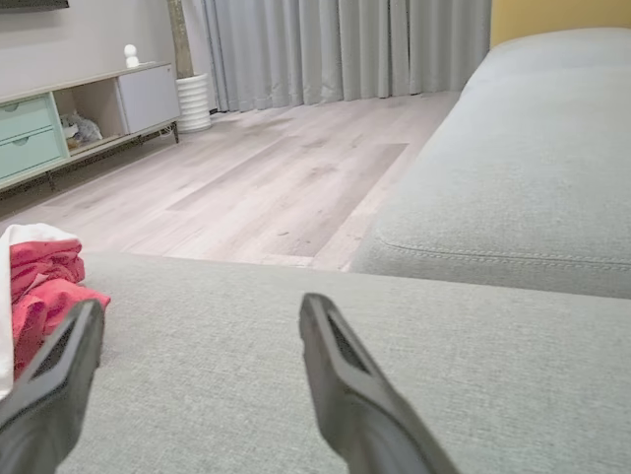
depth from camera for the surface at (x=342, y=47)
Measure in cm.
361.6

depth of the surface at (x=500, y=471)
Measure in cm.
21.5

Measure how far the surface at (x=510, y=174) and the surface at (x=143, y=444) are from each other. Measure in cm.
54.4

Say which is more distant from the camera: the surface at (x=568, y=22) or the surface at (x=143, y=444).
surface at (x=568, y=22)

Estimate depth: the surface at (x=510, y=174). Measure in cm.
64.4

